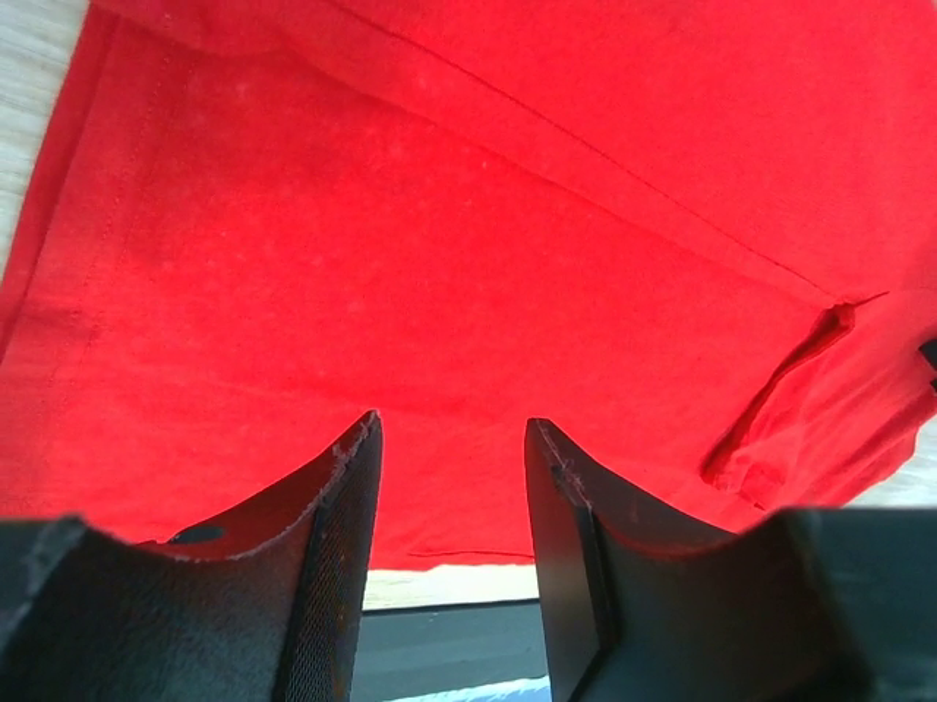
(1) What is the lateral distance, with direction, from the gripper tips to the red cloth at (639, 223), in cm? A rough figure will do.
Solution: 7 to the right
